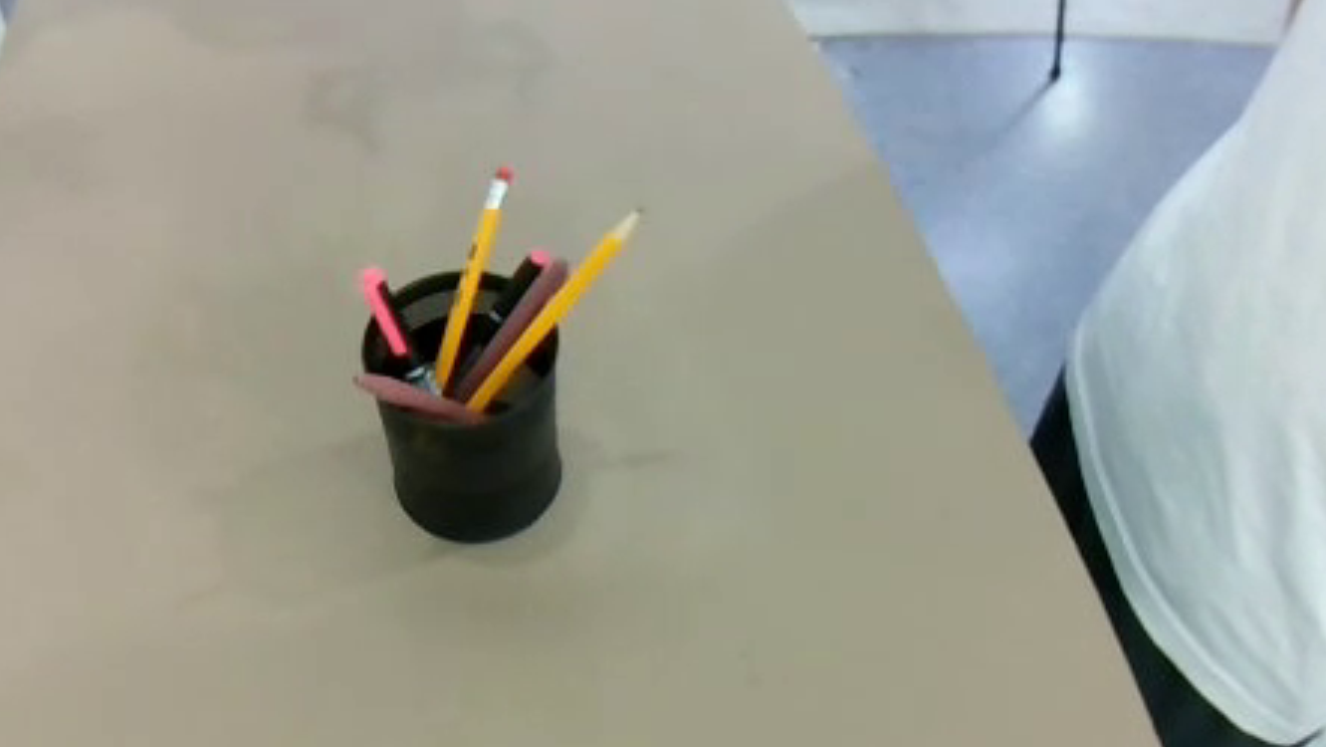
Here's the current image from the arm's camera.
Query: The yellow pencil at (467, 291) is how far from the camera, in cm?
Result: 43.4 centimetres.
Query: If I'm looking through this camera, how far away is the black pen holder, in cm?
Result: 47.1 centimetres.
